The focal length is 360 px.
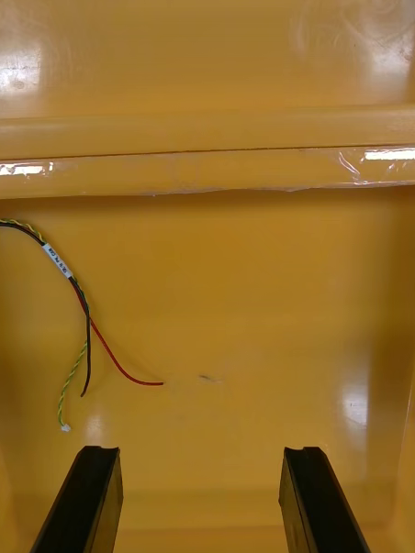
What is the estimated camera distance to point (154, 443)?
10.40 inches

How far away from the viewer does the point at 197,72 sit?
0.642 ft

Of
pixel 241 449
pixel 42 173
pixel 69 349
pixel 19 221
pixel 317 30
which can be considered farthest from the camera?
pixel 241 449

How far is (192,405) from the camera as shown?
25.6cm

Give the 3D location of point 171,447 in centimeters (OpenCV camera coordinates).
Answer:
(-2.7, 12.7, 26.6)

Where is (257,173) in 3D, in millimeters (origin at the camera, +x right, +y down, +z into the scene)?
(21, -42, 150)

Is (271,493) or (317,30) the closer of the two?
(317,30)

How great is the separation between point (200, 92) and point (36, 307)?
0.165m

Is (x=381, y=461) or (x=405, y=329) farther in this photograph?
(x=381, y=461)

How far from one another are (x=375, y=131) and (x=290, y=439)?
8.55 inches

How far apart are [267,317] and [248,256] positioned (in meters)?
0.044

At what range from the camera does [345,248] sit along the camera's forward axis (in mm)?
227

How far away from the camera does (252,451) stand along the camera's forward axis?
0.883ft

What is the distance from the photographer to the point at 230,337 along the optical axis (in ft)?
0.793

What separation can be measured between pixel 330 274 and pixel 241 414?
118mm

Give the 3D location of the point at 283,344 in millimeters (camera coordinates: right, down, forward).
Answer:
(51, 46, 244)

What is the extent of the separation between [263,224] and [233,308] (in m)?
0.057

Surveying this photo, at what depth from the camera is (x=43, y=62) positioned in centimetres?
19.2

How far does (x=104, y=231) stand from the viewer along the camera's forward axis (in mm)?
218

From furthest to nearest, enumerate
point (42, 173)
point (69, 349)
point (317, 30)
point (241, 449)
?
1. point (241, 449)
2. point (69, 349)
3. point (317, 30)
4. point (42, 173)

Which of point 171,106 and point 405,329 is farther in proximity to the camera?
point 405,329

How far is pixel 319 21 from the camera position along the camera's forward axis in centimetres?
19.1

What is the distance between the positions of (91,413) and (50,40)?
0.232 metres
